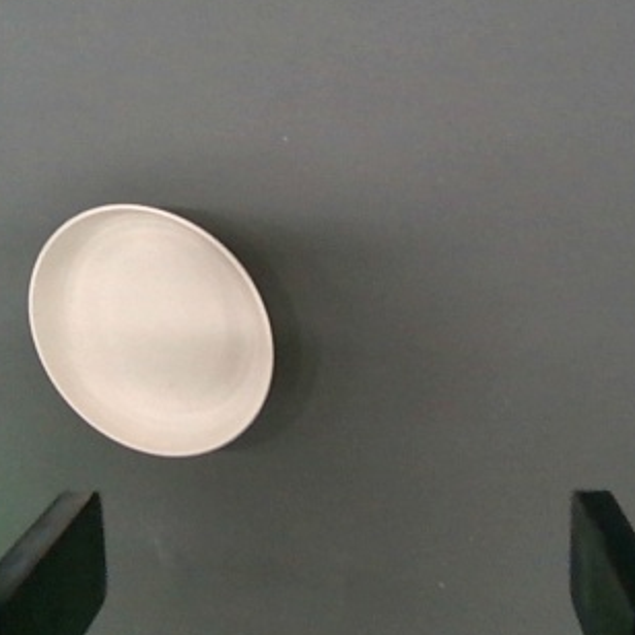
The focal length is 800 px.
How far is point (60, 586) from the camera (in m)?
0.132
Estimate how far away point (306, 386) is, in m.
0.589
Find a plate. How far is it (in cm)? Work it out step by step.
Pixel: (151, 332)
Endpoints: (55, 233), (247, 425)
Apparent span = √((247 - 55)² + (425 - 233)²) = 272 px
Actual span ≈ 19.8 cm
Depth = focal length · actual span / apparent span = 800 · 19.8 / 272 = 58.2 cm
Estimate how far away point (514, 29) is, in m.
0.484
